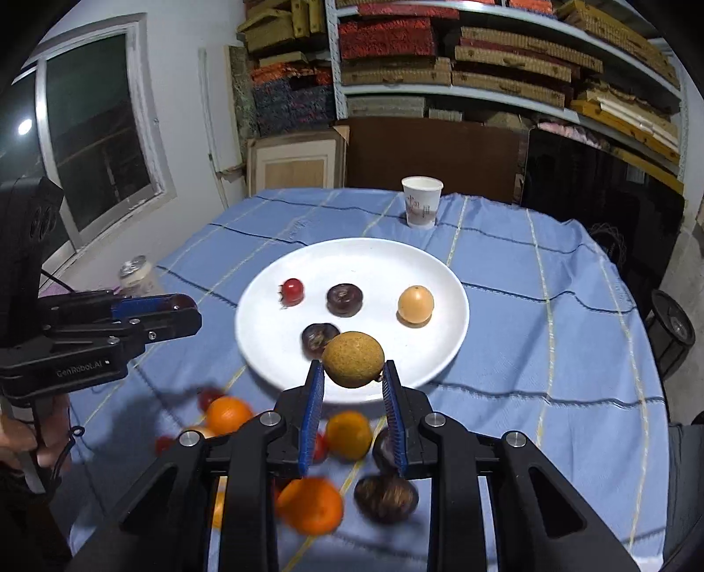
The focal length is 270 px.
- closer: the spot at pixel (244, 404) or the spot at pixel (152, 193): spot at pixel (244, 404)
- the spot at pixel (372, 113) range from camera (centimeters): 111.7
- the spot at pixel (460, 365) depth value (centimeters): 25.5
